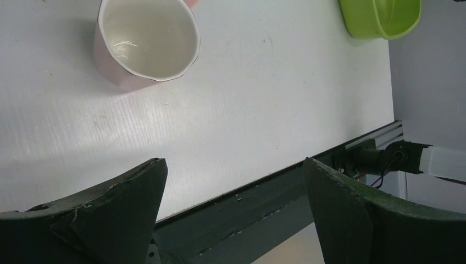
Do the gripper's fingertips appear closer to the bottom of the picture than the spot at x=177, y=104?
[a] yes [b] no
[a] yes
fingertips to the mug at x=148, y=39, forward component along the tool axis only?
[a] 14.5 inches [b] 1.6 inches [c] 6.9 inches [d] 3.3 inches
[c] 6.9 inches
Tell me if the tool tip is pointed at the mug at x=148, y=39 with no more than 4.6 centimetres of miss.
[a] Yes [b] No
[b] No
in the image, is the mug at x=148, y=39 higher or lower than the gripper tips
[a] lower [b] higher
[b] higher
